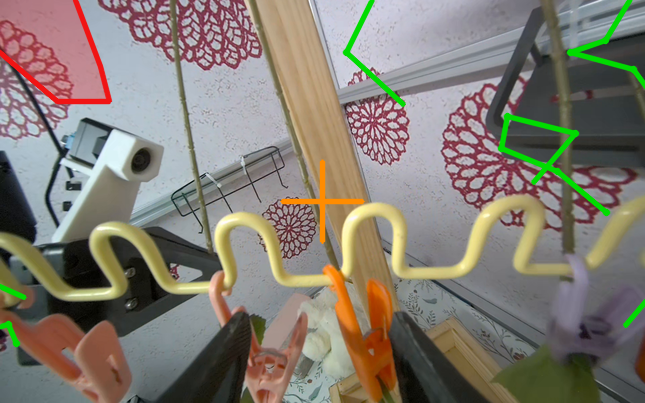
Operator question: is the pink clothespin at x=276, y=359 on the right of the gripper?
nope
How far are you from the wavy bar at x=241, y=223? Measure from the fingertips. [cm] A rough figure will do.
5 cm
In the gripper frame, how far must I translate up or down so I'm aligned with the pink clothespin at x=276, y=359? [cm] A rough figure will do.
down 2 cm
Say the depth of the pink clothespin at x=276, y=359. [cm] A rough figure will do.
10 cm
